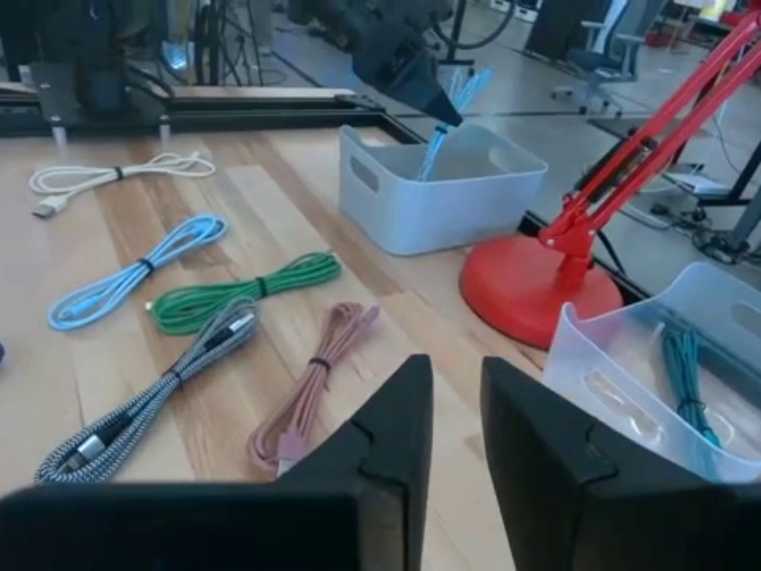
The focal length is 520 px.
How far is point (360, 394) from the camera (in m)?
0.350
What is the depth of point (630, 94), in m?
5.158
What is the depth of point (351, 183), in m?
0.520
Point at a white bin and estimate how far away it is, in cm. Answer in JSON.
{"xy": [462, 208], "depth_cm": 48.9}
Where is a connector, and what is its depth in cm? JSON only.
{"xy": [49, 206], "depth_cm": 45.1}
